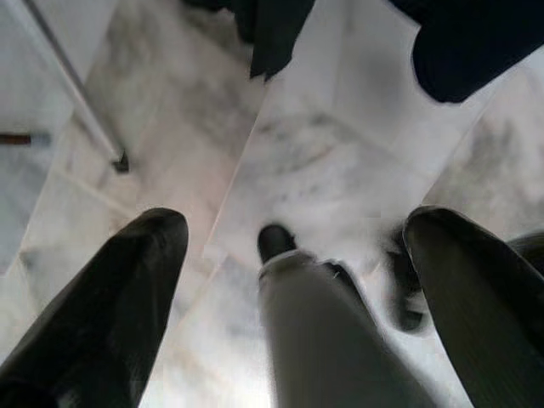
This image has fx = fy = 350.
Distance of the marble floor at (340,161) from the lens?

about 24.6 inches

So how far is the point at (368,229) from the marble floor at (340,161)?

about 5.2 inches

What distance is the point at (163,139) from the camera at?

about 24.0 inches

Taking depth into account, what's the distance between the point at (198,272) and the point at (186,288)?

about 1.4 inches

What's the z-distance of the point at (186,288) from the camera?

about 24.4 inches

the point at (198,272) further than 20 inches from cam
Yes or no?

yes

